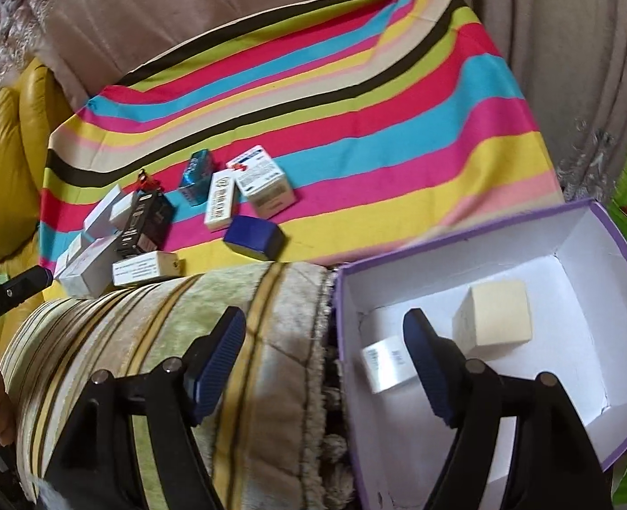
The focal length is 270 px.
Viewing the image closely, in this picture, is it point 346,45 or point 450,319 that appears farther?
point 346,45

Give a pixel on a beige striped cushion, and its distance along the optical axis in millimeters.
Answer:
(166,339), 141 millimeters

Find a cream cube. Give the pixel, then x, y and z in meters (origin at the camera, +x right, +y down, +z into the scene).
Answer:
(494,315), at (0.136, 0.048, 0.172)

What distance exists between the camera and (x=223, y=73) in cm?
53.5

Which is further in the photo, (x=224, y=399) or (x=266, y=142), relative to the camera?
(x=266, y=142)

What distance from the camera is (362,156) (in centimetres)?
27.7

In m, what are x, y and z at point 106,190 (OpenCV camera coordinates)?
(-0.417, -0.119, 0.420)

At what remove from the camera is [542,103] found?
48.3cm

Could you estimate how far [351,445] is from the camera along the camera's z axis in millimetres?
137

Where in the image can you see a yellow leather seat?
[6, 175]

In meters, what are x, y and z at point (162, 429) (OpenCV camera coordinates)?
(-0.038, 0.044, 0.050)

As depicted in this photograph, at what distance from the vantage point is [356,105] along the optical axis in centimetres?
34.0

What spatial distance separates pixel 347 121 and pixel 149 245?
11.12 inches

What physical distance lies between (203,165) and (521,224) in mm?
349

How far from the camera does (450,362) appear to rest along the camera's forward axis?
0.075m

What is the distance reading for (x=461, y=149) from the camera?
218mm

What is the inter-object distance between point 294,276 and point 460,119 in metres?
0.224

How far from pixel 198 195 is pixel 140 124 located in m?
0.462

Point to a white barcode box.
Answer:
(388,364)

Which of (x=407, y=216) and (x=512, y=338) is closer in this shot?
(x=512, y=338)

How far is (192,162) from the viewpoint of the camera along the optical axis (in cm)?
30.1
